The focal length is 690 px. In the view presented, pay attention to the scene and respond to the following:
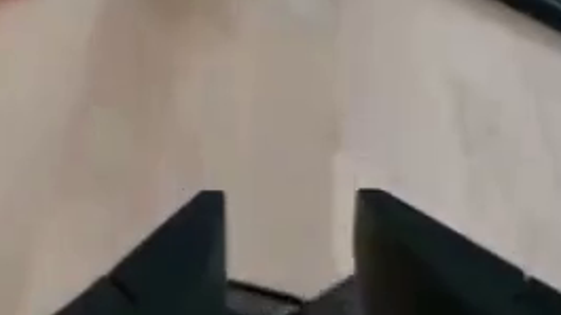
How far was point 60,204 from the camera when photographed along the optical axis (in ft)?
0.883

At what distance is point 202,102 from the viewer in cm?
33.2

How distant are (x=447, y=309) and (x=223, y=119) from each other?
0.879 feet

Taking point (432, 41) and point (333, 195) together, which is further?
point (432, 41)

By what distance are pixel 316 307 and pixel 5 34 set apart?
17.4 centimetres

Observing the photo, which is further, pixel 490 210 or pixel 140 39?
pixel 490 210

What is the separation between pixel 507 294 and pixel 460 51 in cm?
41.9

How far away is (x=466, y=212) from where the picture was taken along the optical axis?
39.8 cm

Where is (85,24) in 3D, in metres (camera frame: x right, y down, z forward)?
(-0.092, -0.063, 0.314)

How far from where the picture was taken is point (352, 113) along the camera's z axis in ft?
1.266

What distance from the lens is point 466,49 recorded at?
47.6 centimetres

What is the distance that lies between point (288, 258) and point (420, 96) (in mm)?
157

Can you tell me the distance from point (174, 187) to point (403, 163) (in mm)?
143

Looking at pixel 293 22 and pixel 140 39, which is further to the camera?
pixel 293 22

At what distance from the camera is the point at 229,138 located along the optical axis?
0.331 metres

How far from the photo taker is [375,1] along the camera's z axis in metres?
0.446

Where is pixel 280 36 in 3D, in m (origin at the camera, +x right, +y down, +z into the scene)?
(0.000, -0.068, 0.382)

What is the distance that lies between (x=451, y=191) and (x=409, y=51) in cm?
9.6

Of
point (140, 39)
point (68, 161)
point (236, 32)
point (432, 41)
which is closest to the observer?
point (68, 161)

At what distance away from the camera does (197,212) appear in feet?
0.316

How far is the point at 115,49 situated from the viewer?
317 millimetres

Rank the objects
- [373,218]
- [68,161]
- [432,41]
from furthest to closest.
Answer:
[432,41] > [68,161] > [373,218]

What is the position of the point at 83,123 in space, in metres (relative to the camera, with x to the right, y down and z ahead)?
(-0.085, -0.015, 0.291)
